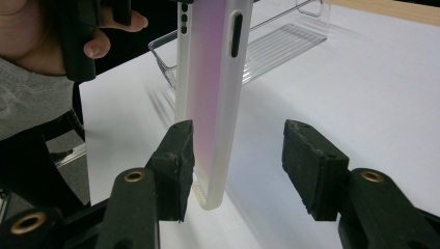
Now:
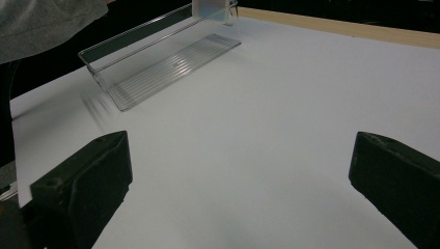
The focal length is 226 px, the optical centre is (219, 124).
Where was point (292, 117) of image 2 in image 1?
[408, 154]
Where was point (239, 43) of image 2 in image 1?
[324, 38]
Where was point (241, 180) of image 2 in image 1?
hidden
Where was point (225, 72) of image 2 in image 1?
[309, 76]
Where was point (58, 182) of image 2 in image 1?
on the gripper
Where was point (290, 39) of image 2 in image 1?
[395, 39]
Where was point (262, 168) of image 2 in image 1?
hidden
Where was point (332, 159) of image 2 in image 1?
out of view
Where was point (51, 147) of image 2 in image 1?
[117, 143]
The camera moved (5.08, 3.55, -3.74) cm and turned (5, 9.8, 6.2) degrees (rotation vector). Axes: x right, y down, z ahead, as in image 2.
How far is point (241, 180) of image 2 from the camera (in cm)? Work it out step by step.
Match in image 1: hidden, so can't triangulate
Estimated depth ≈ 21.2 cm
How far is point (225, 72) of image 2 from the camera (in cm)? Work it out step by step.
Match in image 1: (309, 76)
Lens distortion: small
With the camera's turn undone = (309, 76) rotated by (-5, -9.8, -6.2) degrees = (262, 91)
Disparity in x = 262 − 225 = 37 px
Pixels from centre = 262 − 219 = 43 px
Depth = (focal length × move right − pixels from centre × move ahead) / disparity = (226 × 5.08 − 43 × (-3.74)) / 37 = (1148.08 − (-160.82)) / 37 = 1308.9 / 37 = 35.4 cm
